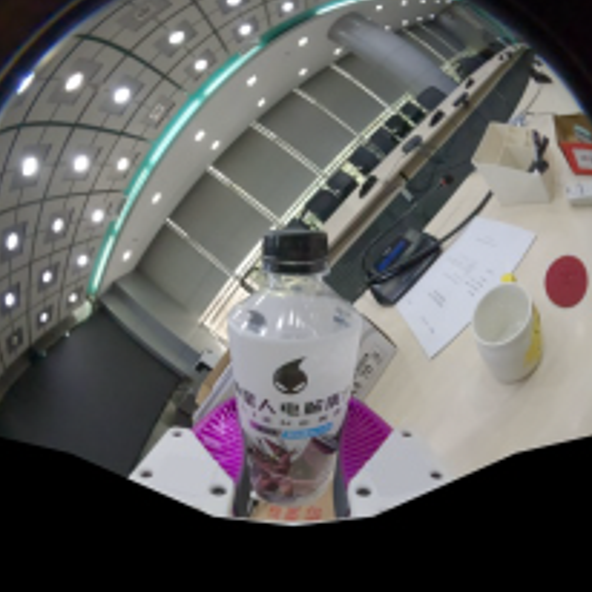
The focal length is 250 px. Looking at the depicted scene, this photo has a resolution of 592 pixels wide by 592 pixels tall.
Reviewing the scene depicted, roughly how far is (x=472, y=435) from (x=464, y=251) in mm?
367

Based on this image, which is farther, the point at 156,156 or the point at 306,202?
the point at 306,202

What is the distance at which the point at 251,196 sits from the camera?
4.758 metres

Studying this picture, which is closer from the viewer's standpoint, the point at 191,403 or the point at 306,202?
the point at 191,403

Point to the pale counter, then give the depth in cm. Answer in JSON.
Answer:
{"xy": [446, 380], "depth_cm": 29.3}

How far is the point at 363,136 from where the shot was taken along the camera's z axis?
463.0cm

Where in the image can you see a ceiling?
[145,107]

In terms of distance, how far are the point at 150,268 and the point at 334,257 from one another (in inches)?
183.68

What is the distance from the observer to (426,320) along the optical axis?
1.348 ft

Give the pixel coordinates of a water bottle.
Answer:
(294,366)

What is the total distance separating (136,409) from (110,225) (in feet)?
9.241

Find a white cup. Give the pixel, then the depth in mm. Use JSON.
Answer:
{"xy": [507, 326], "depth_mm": 226}

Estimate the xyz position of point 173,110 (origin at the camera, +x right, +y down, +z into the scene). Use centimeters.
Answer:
(-147.3, -225.0, 210.6)

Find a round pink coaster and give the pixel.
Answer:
[570, 280]

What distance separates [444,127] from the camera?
4.221ft

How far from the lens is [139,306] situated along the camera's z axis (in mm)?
3981

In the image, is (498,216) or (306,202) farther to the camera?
(306,202)

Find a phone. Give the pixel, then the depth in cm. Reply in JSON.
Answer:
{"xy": [403, 262], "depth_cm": 53.7}

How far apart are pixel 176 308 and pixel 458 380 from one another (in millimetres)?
5220

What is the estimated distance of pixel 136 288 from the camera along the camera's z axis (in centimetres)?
422.0

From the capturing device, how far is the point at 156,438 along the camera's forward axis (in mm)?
3000

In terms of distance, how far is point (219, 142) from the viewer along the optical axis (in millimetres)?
3934

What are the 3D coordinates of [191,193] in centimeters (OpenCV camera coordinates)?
(-218.2, -213.1, 460.4)
